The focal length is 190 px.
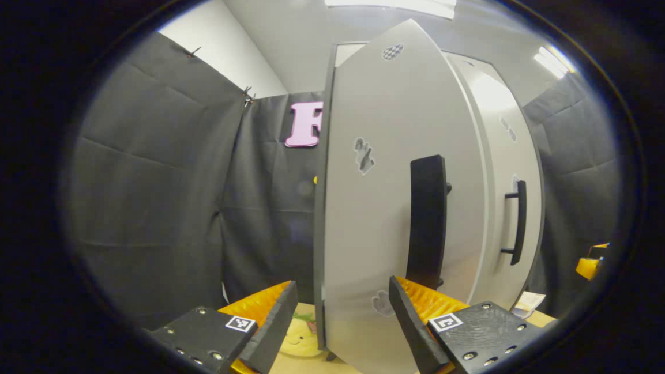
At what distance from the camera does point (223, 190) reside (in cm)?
97.9

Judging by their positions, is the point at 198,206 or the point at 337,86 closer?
the point at 337,86

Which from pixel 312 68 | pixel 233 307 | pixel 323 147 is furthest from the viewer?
pixel 312 68

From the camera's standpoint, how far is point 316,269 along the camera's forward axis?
1.109ft

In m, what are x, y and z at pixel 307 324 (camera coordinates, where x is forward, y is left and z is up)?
(0.452, 0.096, -0.526)

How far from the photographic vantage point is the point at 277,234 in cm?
96.5

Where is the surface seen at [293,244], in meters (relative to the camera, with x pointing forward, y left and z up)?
(0.957, 0.220, -0.355)

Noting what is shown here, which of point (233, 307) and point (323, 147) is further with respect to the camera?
point (323, 147)

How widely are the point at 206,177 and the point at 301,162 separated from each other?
0.563 meters

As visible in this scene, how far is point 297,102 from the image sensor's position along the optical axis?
1144 mm

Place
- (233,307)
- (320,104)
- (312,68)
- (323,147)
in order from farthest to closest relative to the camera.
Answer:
(312,68) → (320,104) → (323,147) → (233,307)

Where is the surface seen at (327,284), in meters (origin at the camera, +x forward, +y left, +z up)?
(0.321, 0.013, -0.222)

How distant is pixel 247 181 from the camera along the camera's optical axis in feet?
3.327

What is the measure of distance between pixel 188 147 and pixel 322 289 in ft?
3.072

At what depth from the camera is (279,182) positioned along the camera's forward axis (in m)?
1.030

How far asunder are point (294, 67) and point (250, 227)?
2.642m

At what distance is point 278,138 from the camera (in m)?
1.088

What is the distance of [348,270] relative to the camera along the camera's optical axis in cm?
28.2

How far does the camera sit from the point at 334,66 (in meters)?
0.413

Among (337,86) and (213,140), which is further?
(213,140)

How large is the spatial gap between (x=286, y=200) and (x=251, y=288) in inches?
26.16

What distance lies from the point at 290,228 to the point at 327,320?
2.323 ft

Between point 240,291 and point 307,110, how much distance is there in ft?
4.511
